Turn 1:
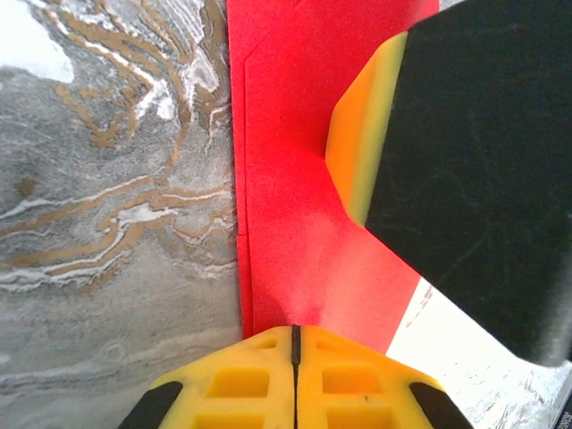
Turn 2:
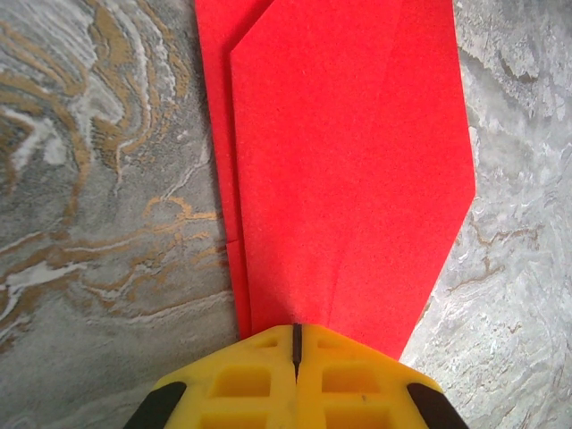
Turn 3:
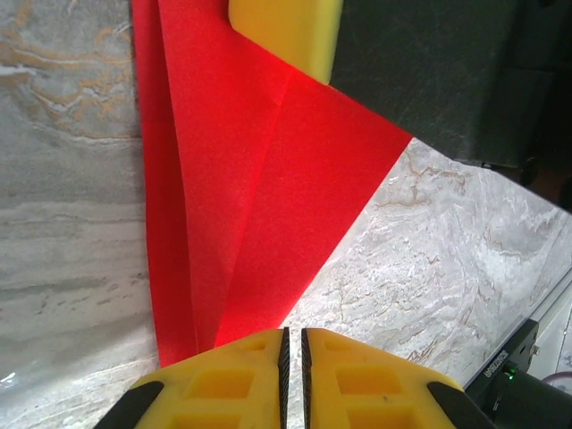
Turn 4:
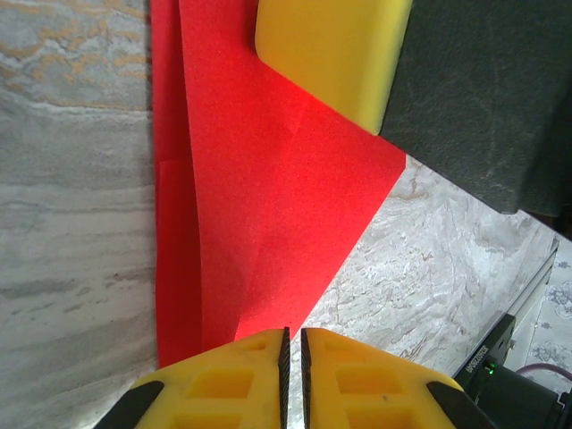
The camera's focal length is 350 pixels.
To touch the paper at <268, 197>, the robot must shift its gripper 1 cm to the left, 3 cm up and 2 cm forward.
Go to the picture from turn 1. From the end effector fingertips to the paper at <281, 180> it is 4 cm.
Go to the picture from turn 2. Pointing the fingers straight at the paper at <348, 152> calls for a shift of 1 cm to the right and 5 cm up.
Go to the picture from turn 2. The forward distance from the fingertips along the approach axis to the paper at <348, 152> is 3 cm.
